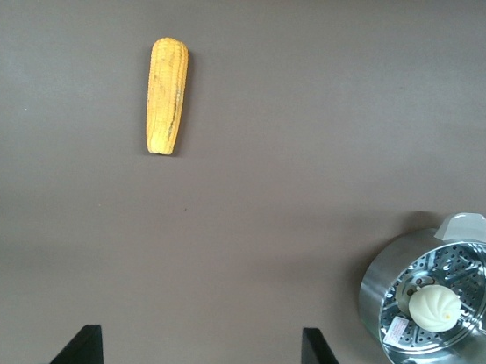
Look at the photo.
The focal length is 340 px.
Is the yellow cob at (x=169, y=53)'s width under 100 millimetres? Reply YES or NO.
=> YES
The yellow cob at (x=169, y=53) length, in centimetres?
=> 15.1
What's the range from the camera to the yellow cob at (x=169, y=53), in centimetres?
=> 44.5
